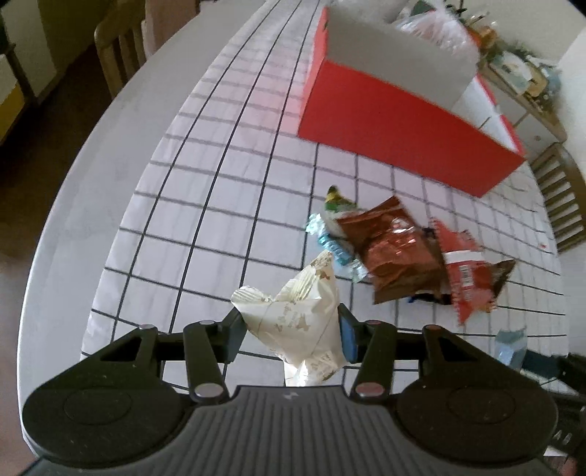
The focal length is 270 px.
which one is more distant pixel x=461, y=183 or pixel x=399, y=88 Pixel x=461, y=183
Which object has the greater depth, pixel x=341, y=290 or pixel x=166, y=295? Pixel x=341, y=290
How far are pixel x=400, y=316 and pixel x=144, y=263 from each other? 23.2 cm
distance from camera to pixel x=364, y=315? 22.8 cm
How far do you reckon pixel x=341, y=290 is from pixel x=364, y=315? 3.1 cm
